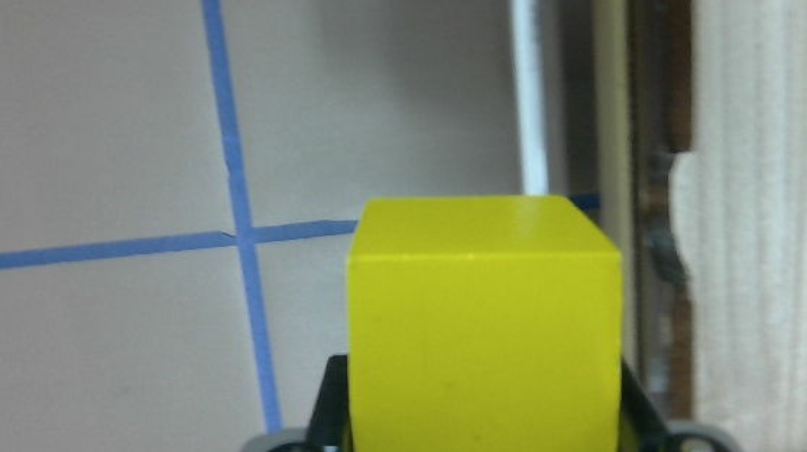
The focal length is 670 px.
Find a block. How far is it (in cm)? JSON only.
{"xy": [485, 298], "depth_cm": 12.5}
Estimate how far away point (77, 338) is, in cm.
39.9
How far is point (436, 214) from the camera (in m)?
0.150
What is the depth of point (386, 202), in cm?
16.0
